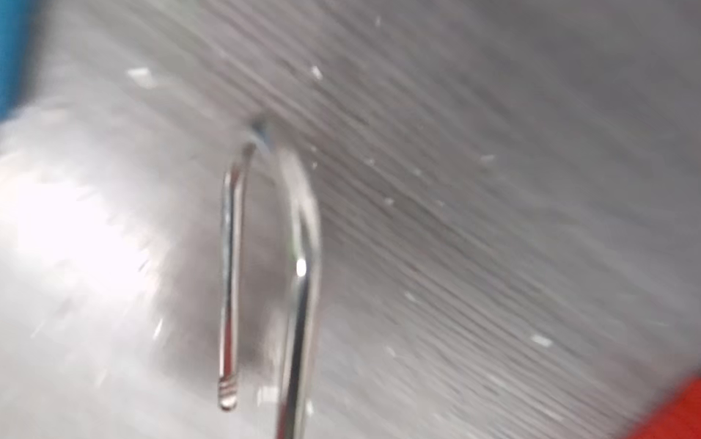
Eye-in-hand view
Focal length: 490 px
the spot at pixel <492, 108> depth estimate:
120 millimeters.
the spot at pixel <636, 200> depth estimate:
134 millimeters.
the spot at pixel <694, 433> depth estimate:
147 millimeters.
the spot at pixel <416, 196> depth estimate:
123 millimeters.
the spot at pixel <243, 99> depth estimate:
108 millimeters.
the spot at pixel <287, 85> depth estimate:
109 millimeters.
